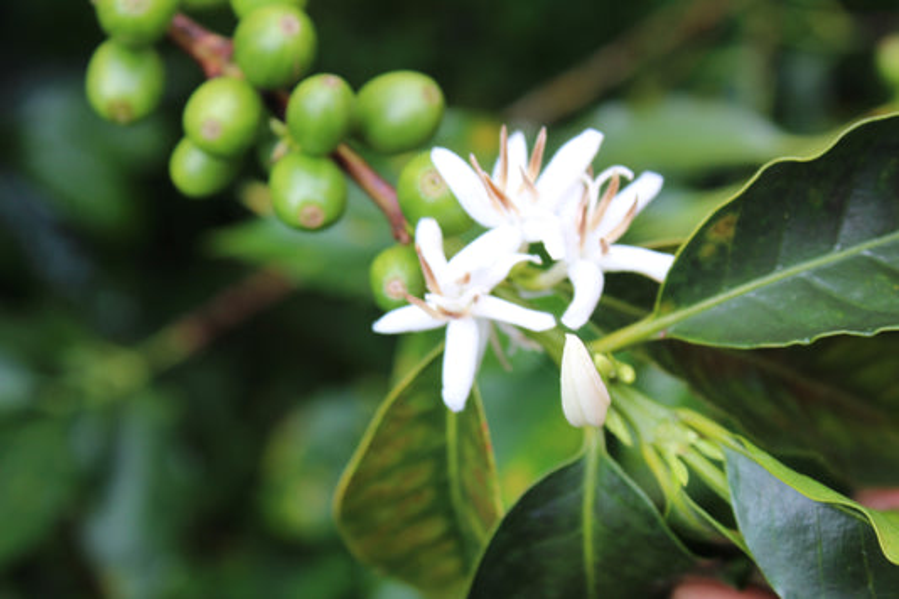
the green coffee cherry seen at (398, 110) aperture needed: 13 mm
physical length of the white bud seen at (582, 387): 13 mm
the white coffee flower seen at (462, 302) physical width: 24 mm
